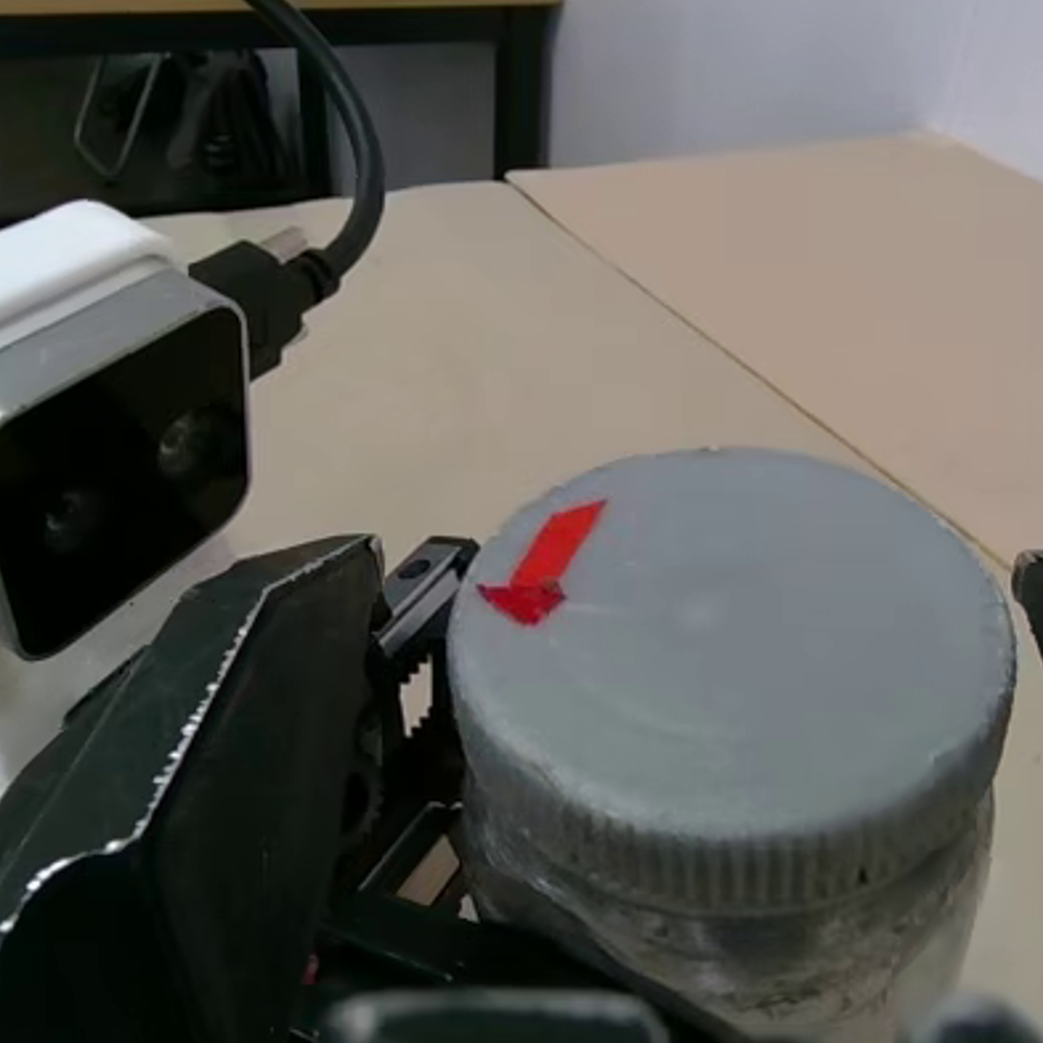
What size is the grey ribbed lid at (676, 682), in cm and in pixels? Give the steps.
Physical size ≈ 4.4 cm
Endpoints: (452, 682), (1012, 682)
Size in the image = 1012 - 452 = 560 px
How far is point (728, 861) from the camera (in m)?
0.070
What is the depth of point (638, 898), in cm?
7.5
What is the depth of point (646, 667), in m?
0.077
